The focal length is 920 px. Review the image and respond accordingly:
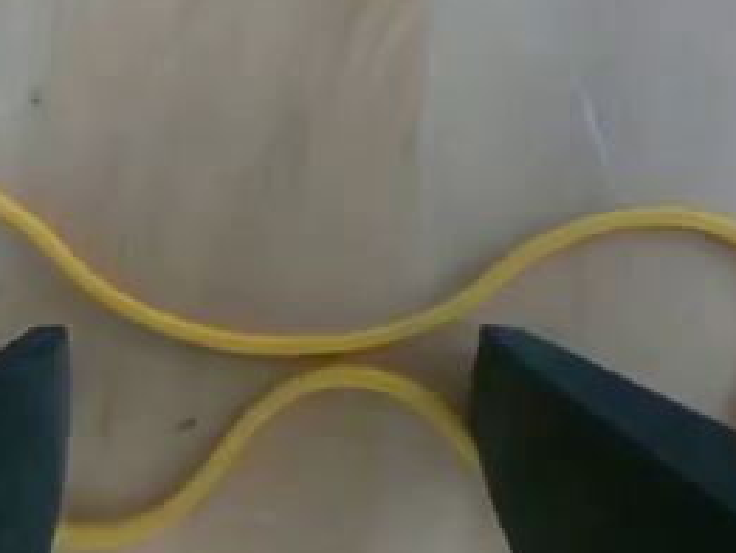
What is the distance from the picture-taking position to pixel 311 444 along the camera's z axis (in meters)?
0.091

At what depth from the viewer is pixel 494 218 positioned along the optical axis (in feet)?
0.294

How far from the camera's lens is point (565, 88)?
0.290 feet

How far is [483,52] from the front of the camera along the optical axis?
8.7cm

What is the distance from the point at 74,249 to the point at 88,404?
1.5 centimetres

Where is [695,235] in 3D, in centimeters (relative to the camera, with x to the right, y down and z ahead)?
(3.0, -0.4, 9.3)

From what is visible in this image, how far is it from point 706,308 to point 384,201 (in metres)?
0.032

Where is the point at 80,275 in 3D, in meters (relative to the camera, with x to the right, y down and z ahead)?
(-0.028, 0.000, 0.085)

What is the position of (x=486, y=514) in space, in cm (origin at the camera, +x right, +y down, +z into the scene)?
(1.1, 2.3, 9.5)

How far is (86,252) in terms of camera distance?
0.085m

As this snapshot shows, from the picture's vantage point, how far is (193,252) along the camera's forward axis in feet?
0.284

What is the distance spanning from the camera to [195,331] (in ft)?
0.284

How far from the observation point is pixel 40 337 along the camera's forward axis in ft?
0.259

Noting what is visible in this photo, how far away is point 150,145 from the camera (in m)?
0.085

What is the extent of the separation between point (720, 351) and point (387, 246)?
0.033 meters
